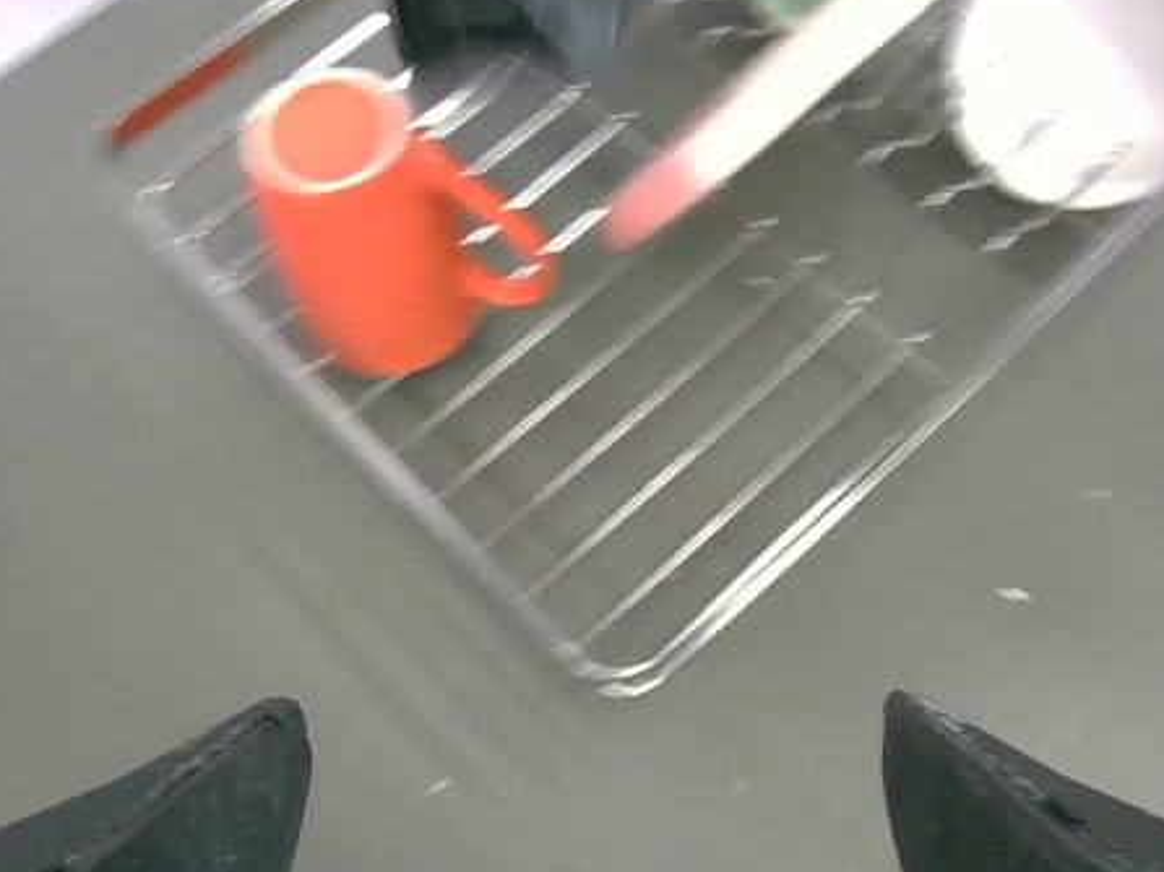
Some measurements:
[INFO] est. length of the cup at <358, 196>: 4.9 inches
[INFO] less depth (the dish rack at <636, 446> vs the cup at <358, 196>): the cup
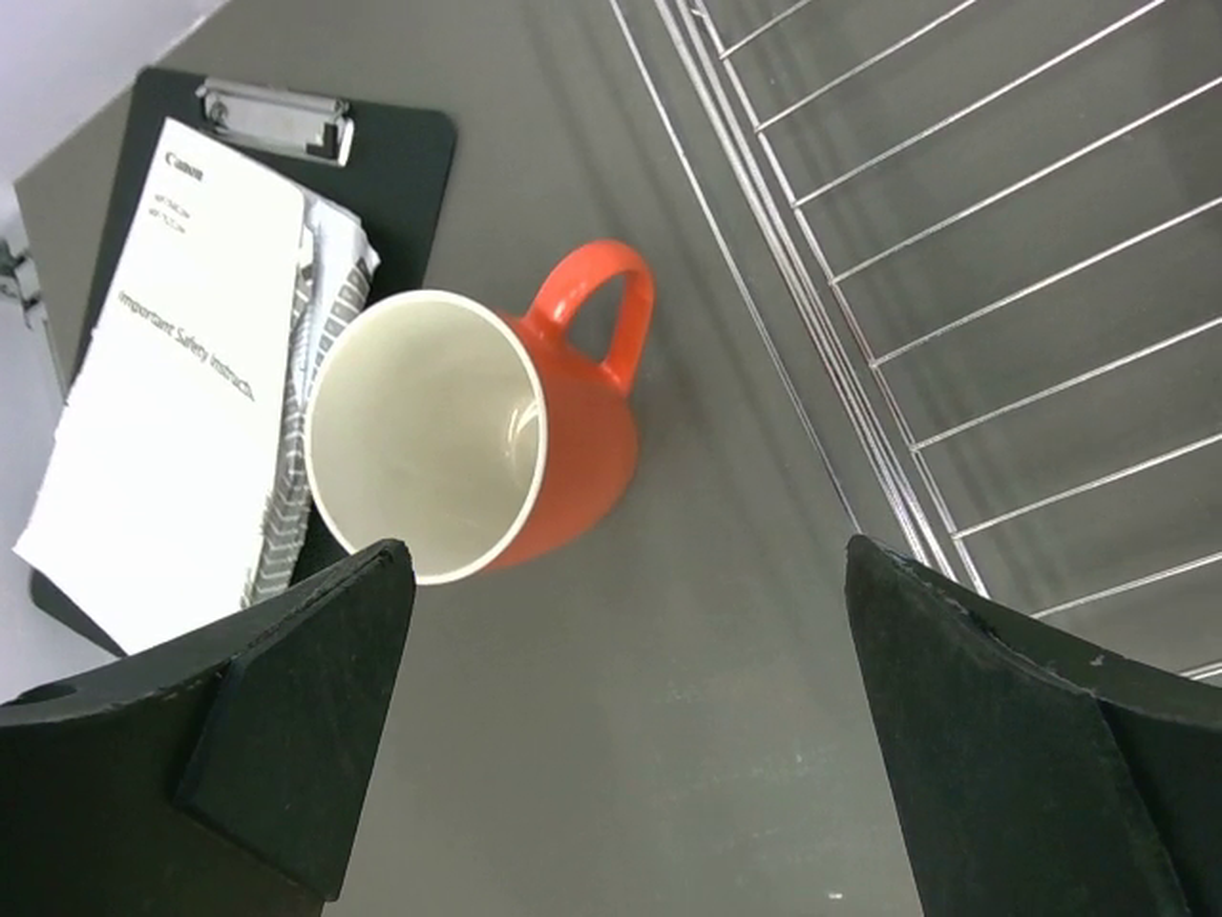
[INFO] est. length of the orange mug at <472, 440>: 4.5 inches
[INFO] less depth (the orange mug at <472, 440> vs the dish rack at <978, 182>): the dish rack
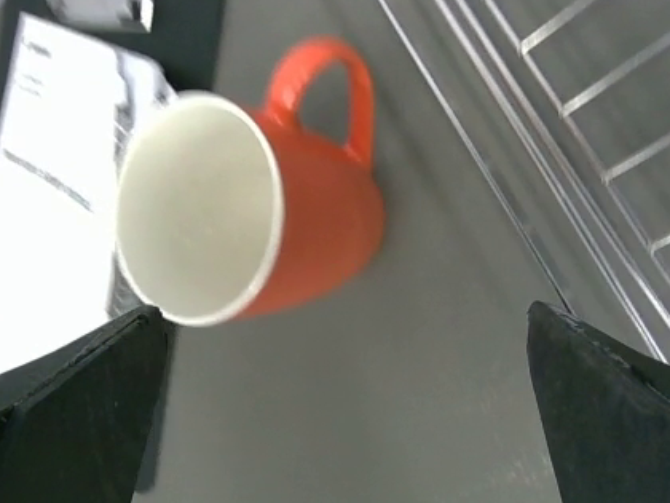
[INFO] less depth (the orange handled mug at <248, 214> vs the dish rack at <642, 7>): the dish rack
